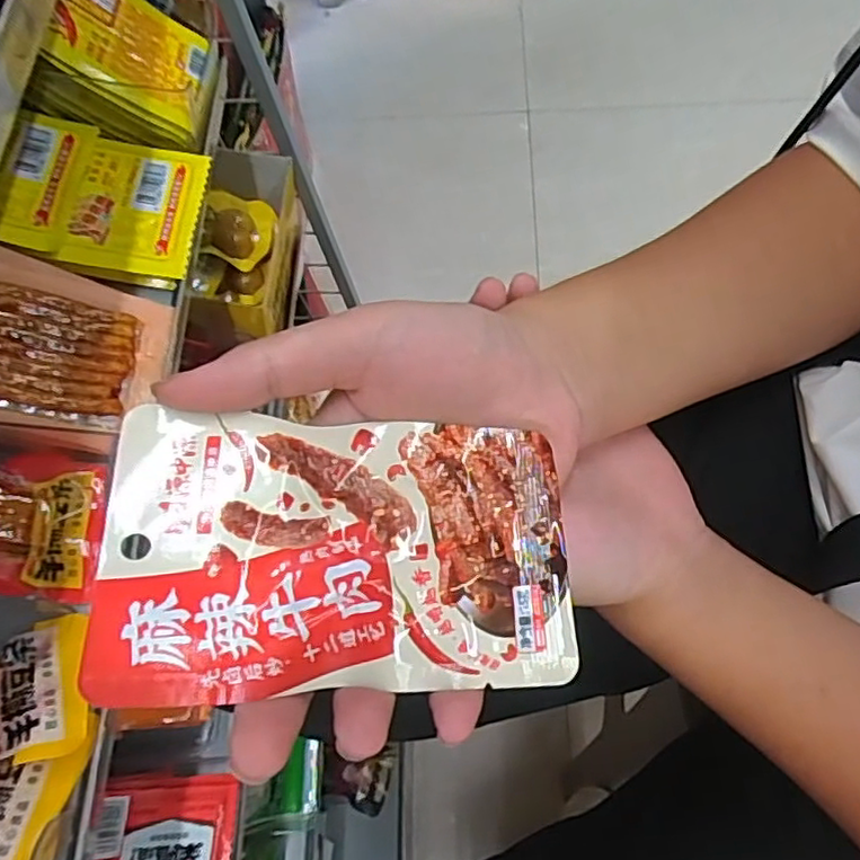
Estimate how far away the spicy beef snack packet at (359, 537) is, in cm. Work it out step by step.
Edge pixels: (95, 568), (567, 568)
Real size ≈ 14.9 cm
Size in pixels = 567 - 95 = 472 px
Focal length ≈ 690 px
Distance = focal length × real size / size in pixels = 690 × 14.9 / 472 = 21.8 cm
